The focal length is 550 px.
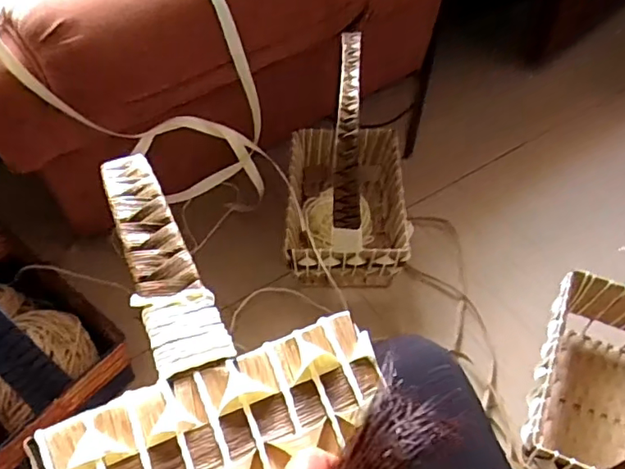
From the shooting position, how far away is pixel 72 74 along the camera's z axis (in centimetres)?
83.3

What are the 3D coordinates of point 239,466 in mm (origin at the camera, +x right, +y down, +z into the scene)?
(-44, 137, 326)

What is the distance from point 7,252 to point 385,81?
966mm

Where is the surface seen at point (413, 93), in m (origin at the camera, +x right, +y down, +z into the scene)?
(0.288, -0.400, 1.563)

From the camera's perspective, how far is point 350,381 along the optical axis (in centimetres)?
36.3

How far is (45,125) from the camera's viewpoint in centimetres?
86.0

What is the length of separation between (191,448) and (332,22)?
97.0 centimetres

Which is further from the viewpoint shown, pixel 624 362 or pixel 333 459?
pixel 624 362

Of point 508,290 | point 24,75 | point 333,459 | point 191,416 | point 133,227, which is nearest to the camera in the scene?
point 333,459

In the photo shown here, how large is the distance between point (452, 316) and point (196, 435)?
834 mm

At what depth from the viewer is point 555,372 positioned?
3.315 ft

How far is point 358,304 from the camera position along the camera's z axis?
1.073m

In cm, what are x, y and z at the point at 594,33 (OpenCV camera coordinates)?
(94.3, -67.4, 184.0)

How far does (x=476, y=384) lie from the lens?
0.985 meters

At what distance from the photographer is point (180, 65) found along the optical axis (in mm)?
913

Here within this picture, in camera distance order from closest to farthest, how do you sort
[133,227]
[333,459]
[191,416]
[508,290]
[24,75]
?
[333,459]
[191,416]
[133,227]
[24,75]
[508,290]

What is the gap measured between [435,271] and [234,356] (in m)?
0.948

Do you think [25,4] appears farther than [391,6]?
No

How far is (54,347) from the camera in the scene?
0.899 meters

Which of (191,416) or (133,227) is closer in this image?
(191,416)

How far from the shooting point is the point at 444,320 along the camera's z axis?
1.089 metres

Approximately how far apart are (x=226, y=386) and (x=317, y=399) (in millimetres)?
59

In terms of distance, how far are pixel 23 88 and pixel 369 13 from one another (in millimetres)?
706
